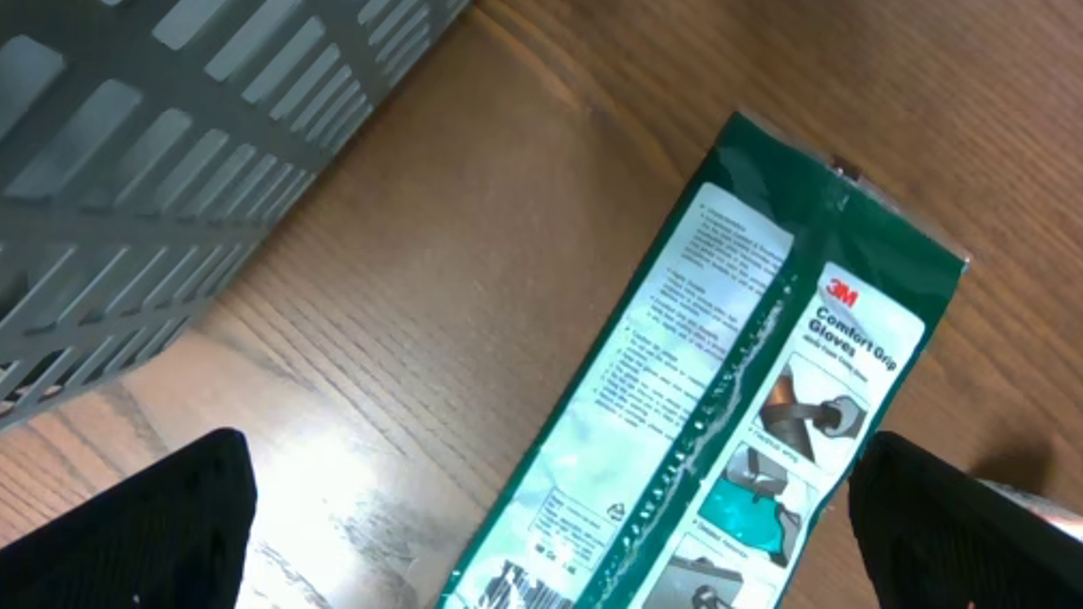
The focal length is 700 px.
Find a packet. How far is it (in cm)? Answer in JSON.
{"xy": [788, 294], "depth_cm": 33.1}
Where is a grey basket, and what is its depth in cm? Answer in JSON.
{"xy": [106, 123], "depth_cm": 12.7}
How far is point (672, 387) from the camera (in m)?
0.323
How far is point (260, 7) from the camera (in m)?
0.143
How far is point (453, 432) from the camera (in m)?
0.328
